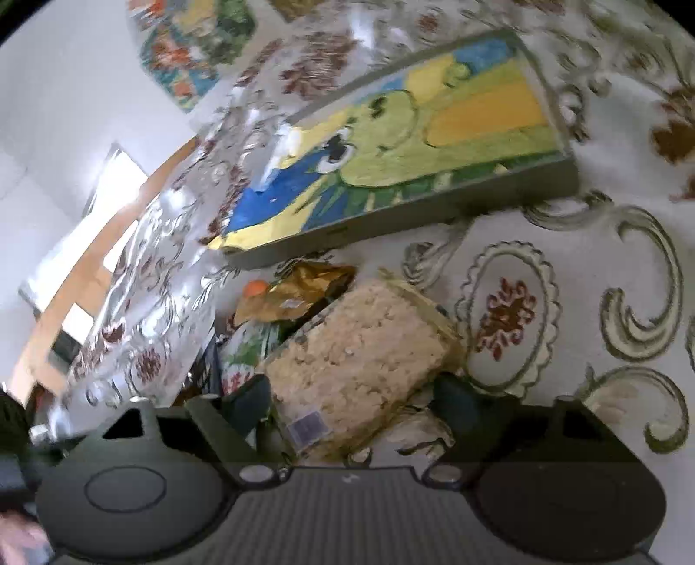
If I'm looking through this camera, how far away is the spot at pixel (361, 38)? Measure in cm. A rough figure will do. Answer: 39 cm
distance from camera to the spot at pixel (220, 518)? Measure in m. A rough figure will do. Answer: 0.04 m
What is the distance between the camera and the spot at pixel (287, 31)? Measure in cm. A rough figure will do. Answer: 56 cm
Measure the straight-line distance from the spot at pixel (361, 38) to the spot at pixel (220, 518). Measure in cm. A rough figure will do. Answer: 57 cm
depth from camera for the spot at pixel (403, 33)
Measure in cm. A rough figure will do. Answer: 35 cm
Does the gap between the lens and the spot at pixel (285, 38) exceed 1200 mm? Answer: No
